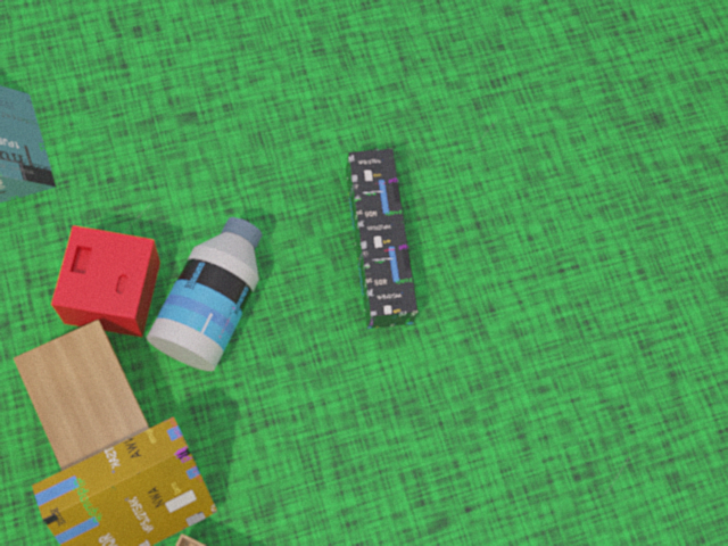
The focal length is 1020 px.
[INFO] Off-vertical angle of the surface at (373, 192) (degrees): 90
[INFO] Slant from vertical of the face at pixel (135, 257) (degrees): 90
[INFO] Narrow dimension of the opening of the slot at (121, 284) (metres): 0.007
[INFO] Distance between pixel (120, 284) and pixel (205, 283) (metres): 0.065
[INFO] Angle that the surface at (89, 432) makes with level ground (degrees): 0
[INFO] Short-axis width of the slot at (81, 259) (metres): 0.012
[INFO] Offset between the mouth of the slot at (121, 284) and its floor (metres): 0.004
